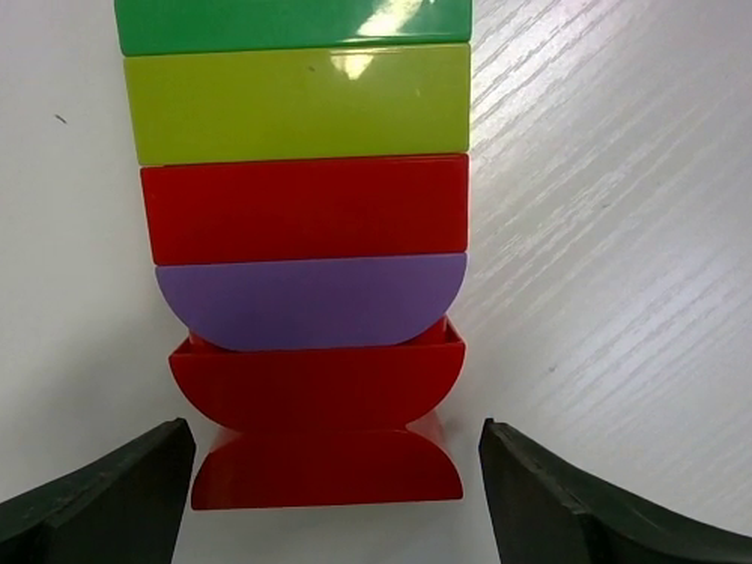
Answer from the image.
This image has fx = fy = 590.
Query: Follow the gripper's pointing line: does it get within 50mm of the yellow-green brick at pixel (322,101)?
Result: nope
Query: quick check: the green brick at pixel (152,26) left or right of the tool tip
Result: left
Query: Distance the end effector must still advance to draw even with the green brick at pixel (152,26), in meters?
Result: 0.031
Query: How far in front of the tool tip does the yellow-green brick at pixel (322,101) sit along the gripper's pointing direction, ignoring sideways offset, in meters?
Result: 0.024
